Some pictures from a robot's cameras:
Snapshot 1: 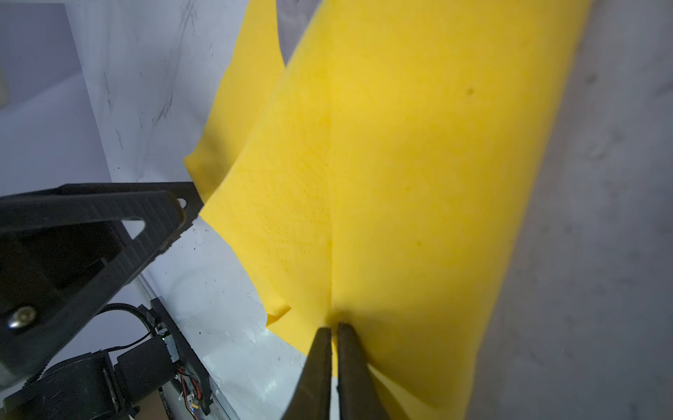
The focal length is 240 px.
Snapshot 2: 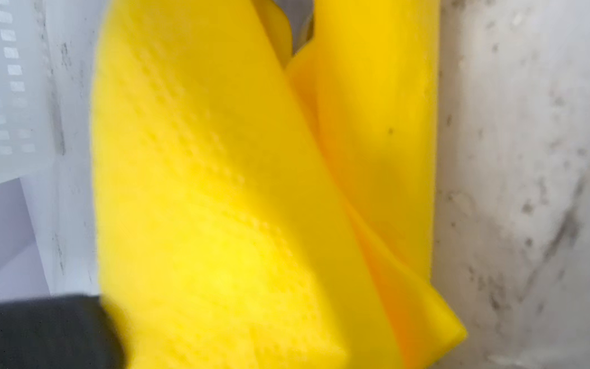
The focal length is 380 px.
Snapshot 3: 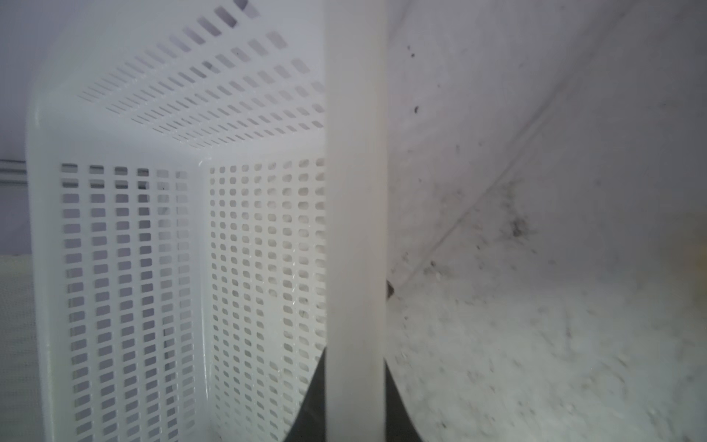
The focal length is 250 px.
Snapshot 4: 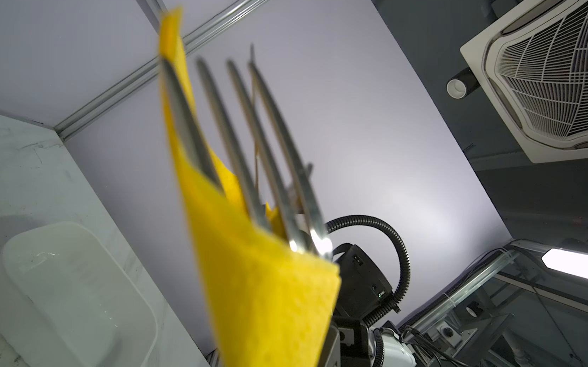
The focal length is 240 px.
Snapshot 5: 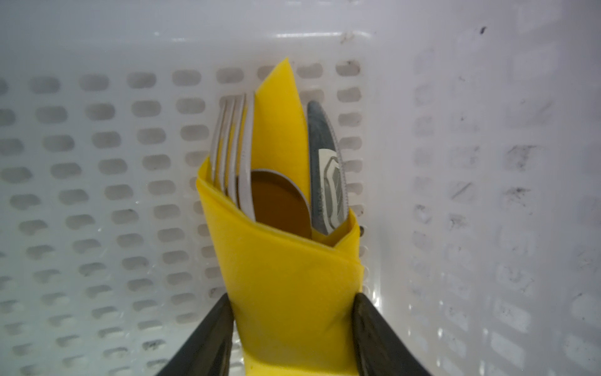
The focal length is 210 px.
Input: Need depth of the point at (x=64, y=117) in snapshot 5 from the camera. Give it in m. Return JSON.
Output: {"value_m": 0.079}
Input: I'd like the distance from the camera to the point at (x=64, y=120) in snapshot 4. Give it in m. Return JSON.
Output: {"value_m": 0.602}
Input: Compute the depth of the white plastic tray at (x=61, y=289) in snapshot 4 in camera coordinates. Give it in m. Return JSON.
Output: {"value_m": 0.355}
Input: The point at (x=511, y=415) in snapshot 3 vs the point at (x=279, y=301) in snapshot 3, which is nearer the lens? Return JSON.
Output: {"value": "point at (x=511, y=415) in snapshot 3"}
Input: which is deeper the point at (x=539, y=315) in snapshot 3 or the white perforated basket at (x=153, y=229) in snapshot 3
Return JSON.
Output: {"value": "white perforated basket at (x=153, y=229) in snapshot 3"}
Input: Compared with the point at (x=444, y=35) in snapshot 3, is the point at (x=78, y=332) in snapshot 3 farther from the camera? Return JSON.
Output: {"value": true}
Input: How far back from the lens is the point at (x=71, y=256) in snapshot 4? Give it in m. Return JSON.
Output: {"value_m": 0.383}
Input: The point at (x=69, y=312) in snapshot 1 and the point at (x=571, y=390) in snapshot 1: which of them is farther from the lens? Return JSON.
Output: {"value": "point at (x=69, y=312) in snapshot 1"}
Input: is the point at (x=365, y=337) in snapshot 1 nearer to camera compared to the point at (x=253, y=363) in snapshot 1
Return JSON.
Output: {"value": true}
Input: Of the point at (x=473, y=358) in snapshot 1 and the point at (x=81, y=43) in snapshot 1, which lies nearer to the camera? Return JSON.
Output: {"value": "point at (x=473, y=358) in snapshot 1"}
